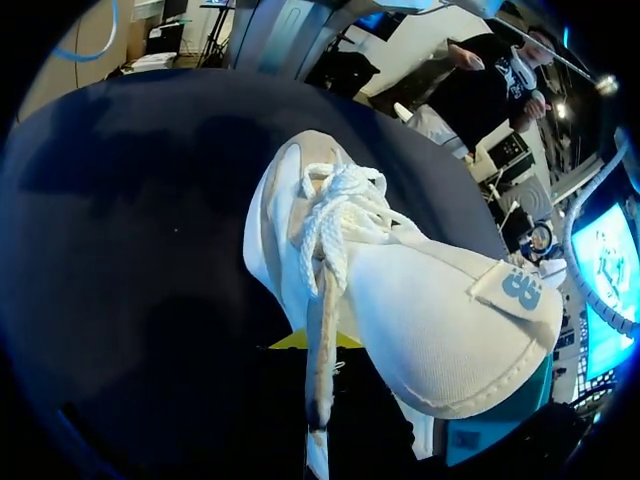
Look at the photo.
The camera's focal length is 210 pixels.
**Question:** How much distance separates the camera from the point at (169,146)?
**Answer:** around 17.4 cm

**Question:** Quick one: depth of the point at (146,284)?
**Answer:** around 12.4 cm

**Question:** How far away does the point at (414,152) sit from the point where this was shot?
**Answer:** around 42.1 cm

